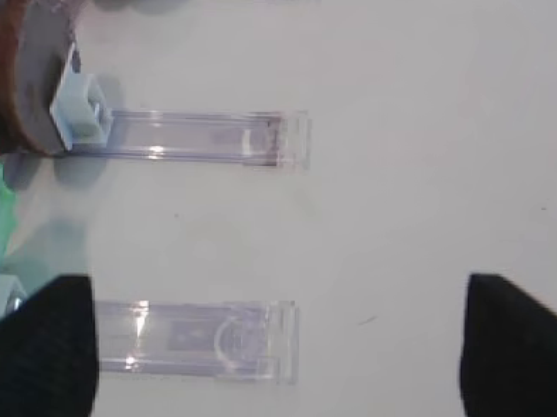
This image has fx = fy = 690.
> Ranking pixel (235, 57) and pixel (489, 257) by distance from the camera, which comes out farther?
pixel (235, 57)
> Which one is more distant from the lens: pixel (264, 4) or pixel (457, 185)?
pixel (264, 4)
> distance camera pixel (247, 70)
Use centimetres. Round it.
41 cm
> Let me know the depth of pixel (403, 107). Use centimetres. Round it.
39 cm
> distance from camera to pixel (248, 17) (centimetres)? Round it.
43 cm
